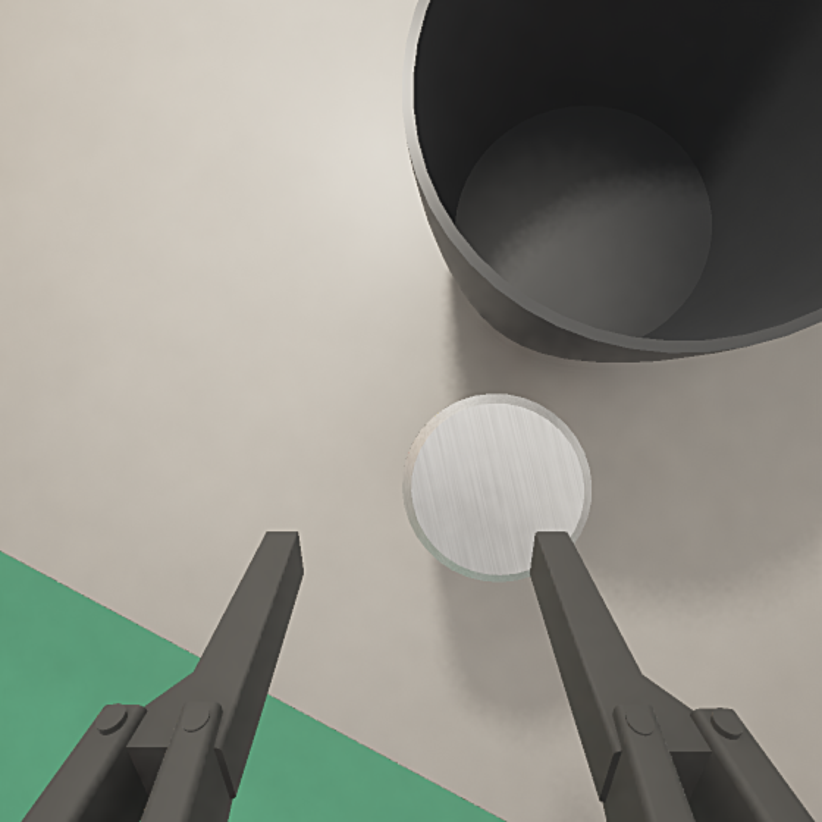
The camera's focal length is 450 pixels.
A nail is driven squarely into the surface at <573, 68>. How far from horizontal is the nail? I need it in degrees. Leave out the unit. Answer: 11
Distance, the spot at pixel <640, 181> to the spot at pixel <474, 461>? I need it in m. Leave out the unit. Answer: 0.219
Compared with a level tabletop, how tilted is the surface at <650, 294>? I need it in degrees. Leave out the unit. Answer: 0
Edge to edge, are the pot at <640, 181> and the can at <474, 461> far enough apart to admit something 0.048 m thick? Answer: No.
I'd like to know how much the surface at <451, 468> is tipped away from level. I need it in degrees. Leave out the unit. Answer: 0
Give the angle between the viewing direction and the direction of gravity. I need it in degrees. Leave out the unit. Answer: 5
